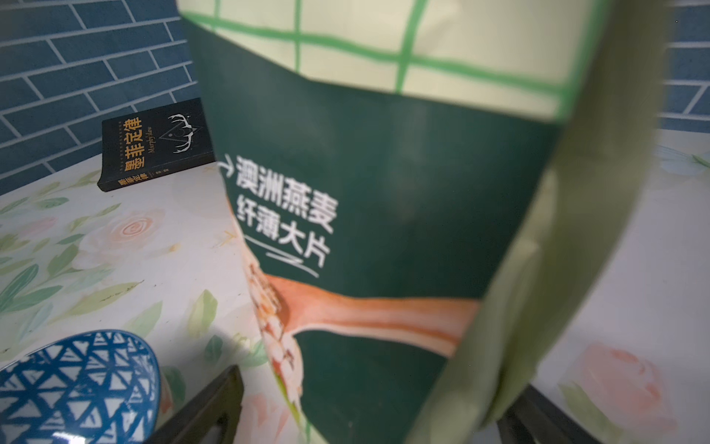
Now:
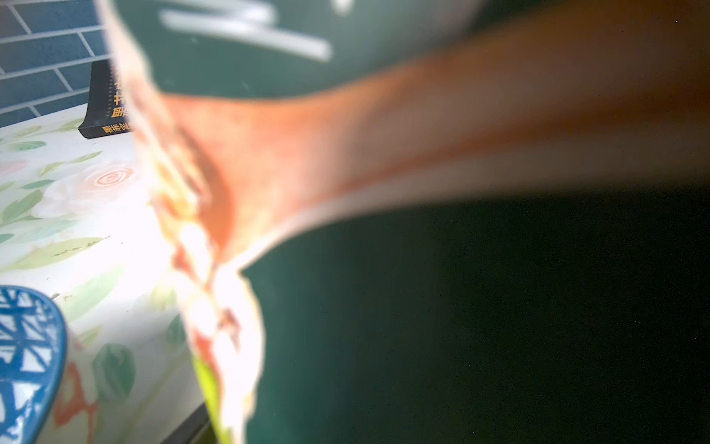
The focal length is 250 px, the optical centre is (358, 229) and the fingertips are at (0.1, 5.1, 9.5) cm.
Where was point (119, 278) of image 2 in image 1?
[159, 315]
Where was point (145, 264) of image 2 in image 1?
[178, 302]
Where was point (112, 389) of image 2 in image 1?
[171, 398]
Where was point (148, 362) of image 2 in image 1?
[193, 376]
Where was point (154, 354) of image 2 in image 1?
[197, 370]
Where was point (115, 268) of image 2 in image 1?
[153, 307]
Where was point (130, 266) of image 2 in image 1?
[165, 304]
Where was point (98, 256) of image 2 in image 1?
[138, 298]
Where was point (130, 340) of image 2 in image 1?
[177, 362]
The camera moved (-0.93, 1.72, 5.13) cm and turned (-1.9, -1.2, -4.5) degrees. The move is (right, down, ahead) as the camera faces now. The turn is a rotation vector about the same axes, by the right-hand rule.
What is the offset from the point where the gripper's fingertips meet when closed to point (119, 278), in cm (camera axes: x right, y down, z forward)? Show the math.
Same point in image 1: (159, 315)
Lens distortion: small
With the camera's turn undone = (159, 315) rotated by (1.9, 1.2, 4.5) degrees = (164, 289)
Parallax in x = 164 - 119 = 45 px
Pixels from centre = 164 - 358 = -194 px
Depth = (focal length · move right - pixels from centre · move ahead) / parallax = (250 · (-0.93) - (-194) · 5.13) / 45 = (-232.5 - (-995.22)) / 45 = 762.72 / 45 = 16.9 cm
Right of the camera ≈ -16.2 cm
Down from the camera ≈ 3.1 cm
From the fingertips = (right, down, depth) - fingertips = (-16.2, 3.1, 16.9) - (0.1, 5.1, 9.5) = (-16.3, -2.0, 7.4) cm
Would closing now pinch that exact spot? no
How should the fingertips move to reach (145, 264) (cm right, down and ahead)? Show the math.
Same point in image 1: (178, 302)
Lens distortion: small
With the camera's turn undone = (178, 302) rotated by (1.9, 1.2, 4.5) degrees = (183, 278)
Parallax in x = 183 - 145 = 38 px
Pixels from centre = 183 - 358 = -175 px
Depth = (focal length · move right - pixels from centre · move ahead) / parallax = (250 · (-0.93) - (-175) · 5.13) / 38 = (-232.5 - (-897.75)) / 38 = 665.25 / 38 = 17.5 cm
Right of the camera ≈ -15.0 cm
Down from the camera ≈ 2.2 cm
From the fingertips = (right, down, depth) - fingertips = (-15.0, 2.2, 17.5) - (0.1, 5.1, 9.5) = (-15.1, -2.9, 8.0) cm
Would closing now pinch that exact spot? no
